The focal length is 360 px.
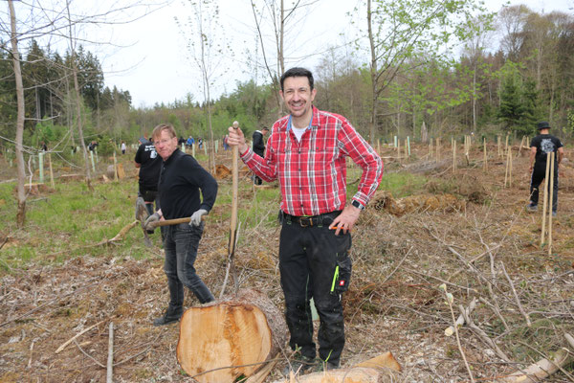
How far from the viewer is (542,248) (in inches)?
193

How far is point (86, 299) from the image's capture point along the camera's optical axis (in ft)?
13.3

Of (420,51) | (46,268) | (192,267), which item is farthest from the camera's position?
(420,51)

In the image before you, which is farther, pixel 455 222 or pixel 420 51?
pixel 420 51

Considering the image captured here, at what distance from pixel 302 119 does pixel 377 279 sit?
2.29 meters

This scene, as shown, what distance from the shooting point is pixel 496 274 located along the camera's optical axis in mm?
3715

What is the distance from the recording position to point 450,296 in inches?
61.3

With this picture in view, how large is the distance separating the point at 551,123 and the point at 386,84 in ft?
79.1

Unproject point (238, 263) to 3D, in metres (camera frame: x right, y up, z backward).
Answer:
(-0.57, -0.85, -4.29)

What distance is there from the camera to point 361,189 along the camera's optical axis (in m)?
2.35

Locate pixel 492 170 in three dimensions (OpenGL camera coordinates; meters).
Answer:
(7.16, 0.72, -12.67)

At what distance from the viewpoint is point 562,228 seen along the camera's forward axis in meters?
6.27

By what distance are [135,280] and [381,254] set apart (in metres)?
3.10

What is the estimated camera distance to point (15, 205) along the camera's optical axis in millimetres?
9320

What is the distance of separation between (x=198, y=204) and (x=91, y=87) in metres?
47.4

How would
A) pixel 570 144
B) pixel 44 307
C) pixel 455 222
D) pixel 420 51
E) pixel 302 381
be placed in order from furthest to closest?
pixel 570 144 → pixel 420 51 → pixel 455 222 → pixel 44 307 → pixel 302 381

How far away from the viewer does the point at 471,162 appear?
1376 cm

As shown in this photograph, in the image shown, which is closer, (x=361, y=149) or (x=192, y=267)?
(x=361, y=149)

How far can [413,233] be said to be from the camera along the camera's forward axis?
5.28 metres

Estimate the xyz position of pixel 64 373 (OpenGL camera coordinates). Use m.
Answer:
(-1.74, -1.43, -2.84)

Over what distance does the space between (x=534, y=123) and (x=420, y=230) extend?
76.8 feet

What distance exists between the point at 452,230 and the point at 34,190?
1106 centimetres

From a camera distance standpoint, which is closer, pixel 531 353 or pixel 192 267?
pixel 531 353
